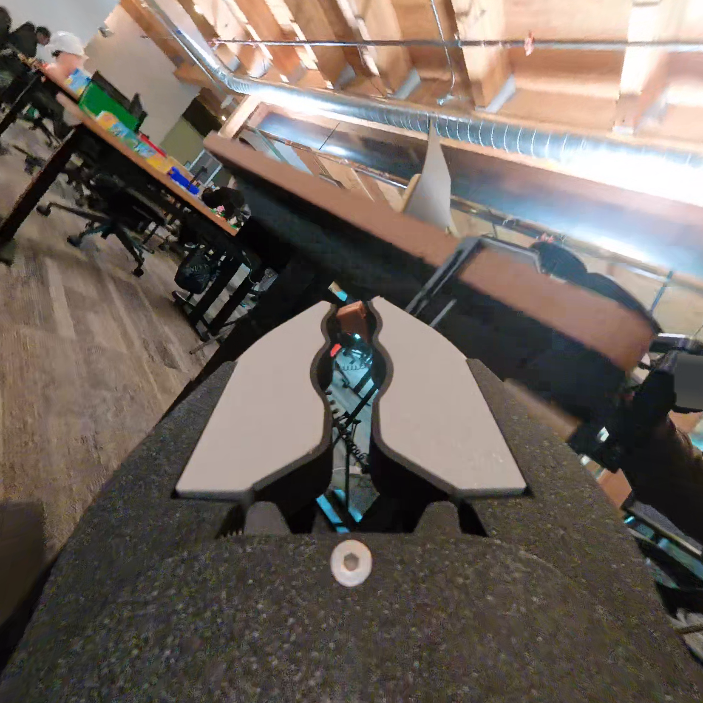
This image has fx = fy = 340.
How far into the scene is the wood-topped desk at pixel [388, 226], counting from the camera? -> around 327 mm
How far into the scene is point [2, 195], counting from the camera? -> around 2064 mm
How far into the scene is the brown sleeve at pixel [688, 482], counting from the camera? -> around 445 mm
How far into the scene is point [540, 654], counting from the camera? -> around 44 mm
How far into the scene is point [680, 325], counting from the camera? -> around 4638 mm
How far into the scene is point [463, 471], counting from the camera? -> around 68 mm
